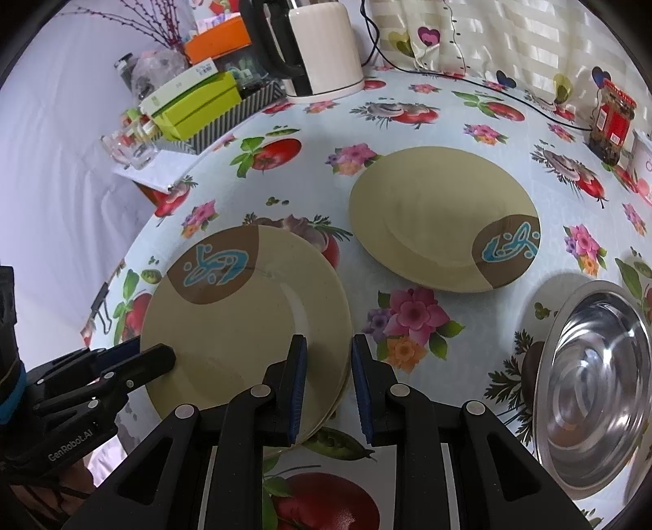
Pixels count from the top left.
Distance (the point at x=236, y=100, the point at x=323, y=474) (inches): 22
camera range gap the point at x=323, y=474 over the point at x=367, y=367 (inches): 1
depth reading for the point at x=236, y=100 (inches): 15
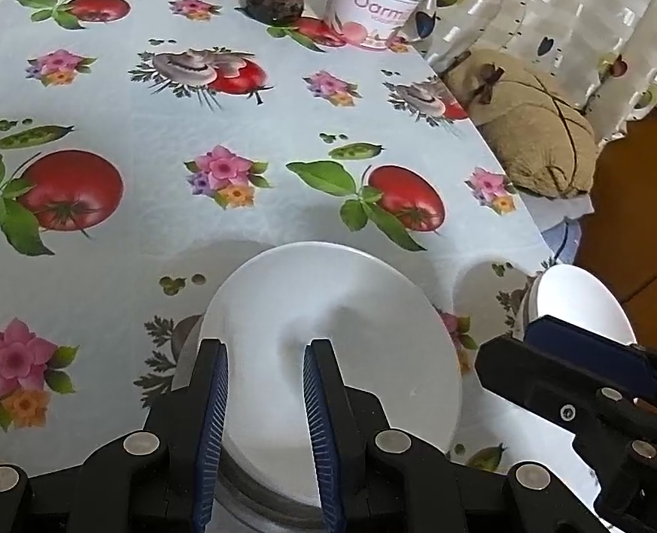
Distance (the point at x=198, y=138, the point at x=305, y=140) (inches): 3
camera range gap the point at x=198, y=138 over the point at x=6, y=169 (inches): 3
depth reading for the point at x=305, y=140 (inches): 14
